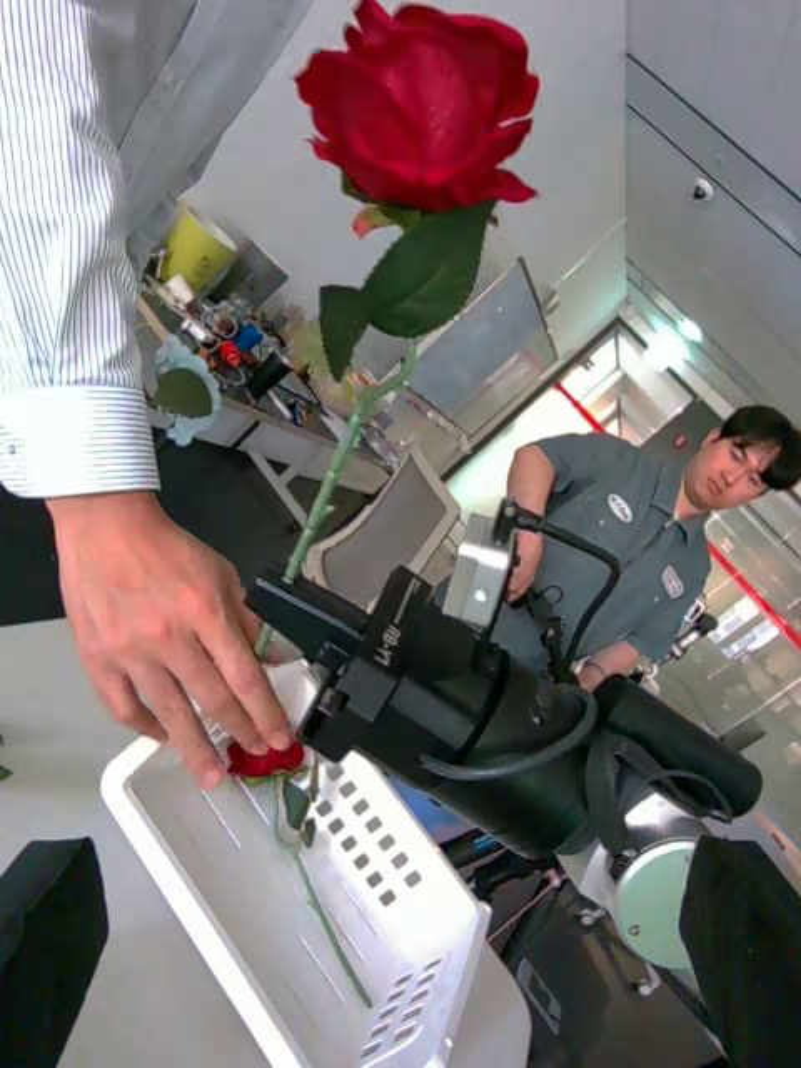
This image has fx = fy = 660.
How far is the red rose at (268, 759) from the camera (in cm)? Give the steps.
True span ≈ 8.0 cm
Edges: (231, 761), (303, 759)
Span in the image = √((303 − 231)² + (761 − 759)²) = 72 px
Depth = focal length × true span / span in the image = 660 × 8.0 / 72 = 73.3 cm
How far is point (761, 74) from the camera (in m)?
2.473
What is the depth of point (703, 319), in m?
4.366
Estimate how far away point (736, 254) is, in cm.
347.7
